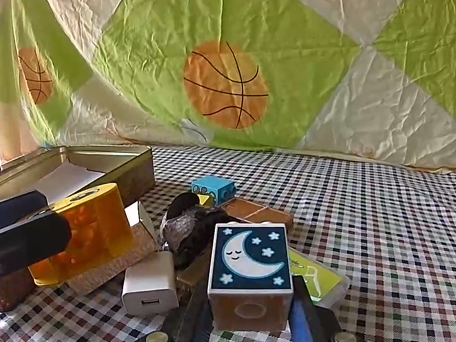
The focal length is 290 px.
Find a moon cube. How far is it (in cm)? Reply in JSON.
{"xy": [248, 276], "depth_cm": 10.5}
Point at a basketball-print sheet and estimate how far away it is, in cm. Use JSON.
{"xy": [395, 24], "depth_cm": 35.7}
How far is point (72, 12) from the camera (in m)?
0.434
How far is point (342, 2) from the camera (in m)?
0.362
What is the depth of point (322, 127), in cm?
46.4
